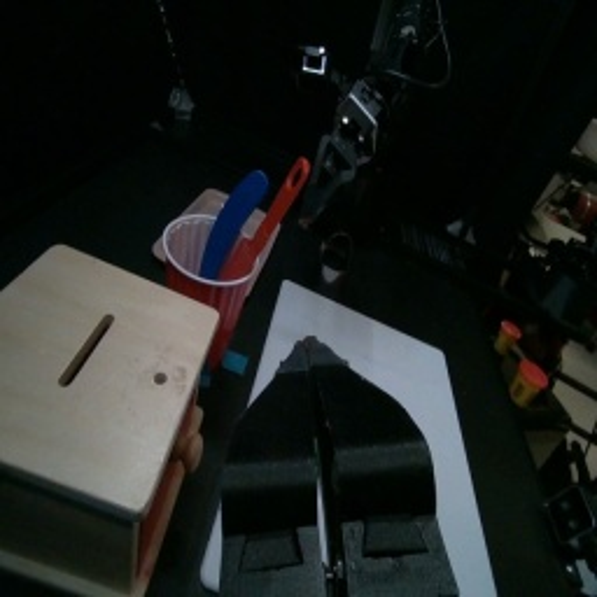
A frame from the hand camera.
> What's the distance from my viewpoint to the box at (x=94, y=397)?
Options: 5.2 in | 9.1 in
9.1 in
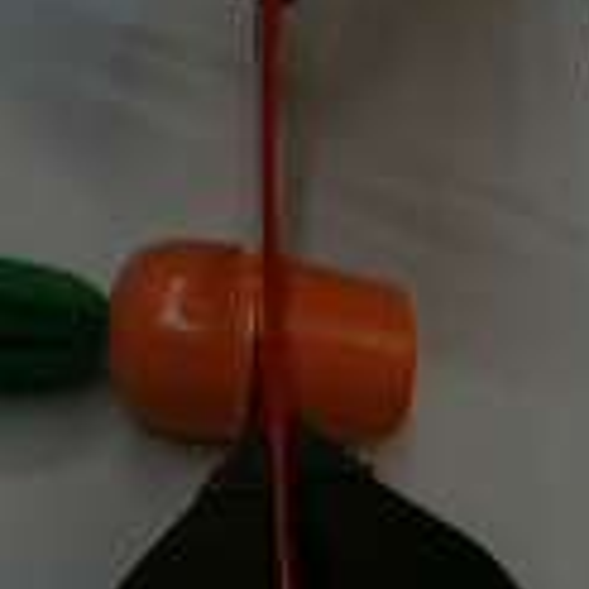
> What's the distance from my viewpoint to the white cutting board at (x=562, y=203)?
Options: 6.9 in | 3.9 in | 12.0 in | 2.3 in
12.0 in
